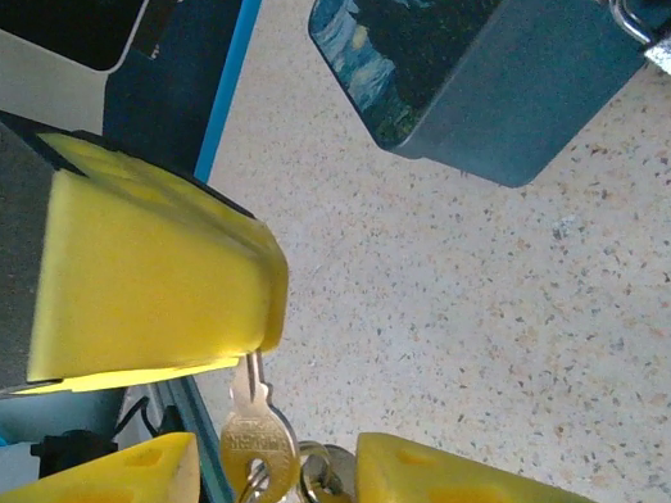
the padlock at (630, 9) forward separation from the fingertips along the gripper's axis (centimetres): 10.9
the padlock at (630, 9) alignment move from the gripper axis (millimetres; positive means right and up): 112, 77
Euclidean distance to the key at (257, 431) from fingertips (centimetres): 1.0
